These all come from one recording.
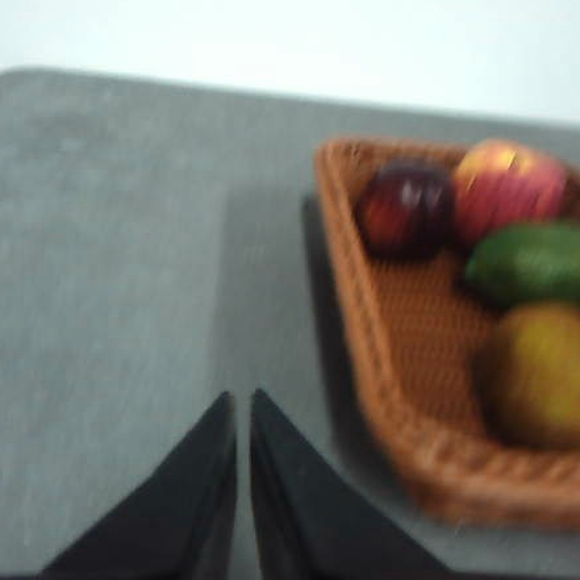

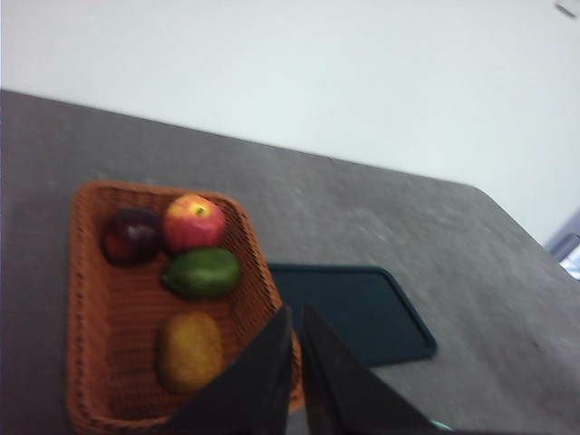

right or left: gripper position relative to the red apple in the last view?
right
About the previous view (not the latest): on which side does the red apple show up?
right
